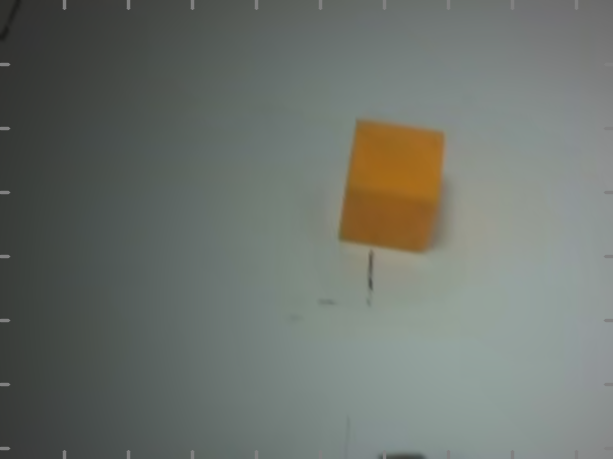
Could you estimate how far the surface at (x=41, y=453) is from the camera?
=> It's roughly 37.4 centimeters from the lens.
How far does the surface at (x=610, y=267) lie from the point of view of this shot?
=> The surface at (x=610, y=267) sits about 45.1 centimeters away.
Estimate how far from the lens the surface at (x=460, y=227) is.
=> Roughly 46.2 centimeters.
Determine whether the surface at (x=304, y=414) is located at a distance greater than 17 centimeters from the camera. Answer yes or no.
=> yes
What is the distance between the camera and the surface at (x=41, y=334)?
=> I'd estimate 41.0 centimeters.
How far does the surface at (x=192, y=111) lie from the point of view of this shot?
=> 50.2 centimeters or so.
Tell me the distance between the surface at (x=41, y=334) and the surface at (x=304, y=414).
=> The distance is about 11.7 centimeters.
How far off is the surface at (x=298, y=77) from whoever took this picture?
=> Its depth is about 52.3 centimeters.
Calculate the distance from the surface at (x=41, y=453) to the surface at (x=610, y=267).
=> Roughly 26.1 centimeters.
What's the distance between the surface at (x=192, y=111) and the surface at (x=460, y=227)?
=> Looks like 14.8 centimeters.
